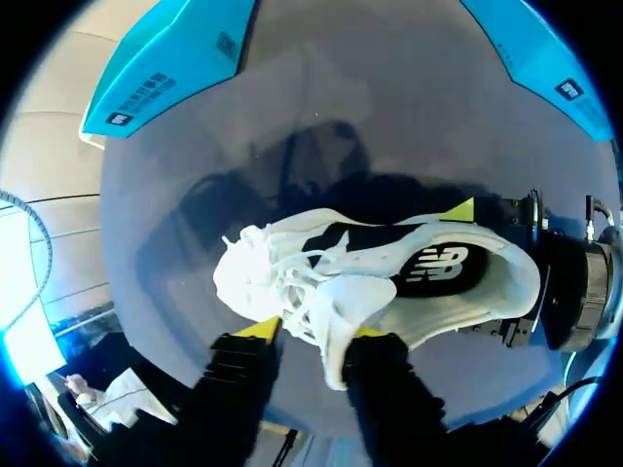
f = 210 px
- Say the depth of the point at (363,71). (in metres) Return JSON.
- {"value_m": 0.174}
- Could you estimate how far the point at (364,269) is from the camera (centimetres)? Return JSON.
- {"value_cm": 10.7}
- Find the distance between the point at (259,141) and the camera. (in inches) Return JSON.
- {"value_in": 8.6}
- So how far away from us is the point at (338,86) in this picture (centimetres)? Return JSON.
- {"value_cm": 18.5}
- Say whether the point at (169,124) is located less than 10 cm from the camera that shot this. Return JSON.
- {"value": false}
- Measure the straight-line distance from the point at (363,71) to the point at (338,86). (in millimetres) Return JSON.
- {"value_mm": 38}
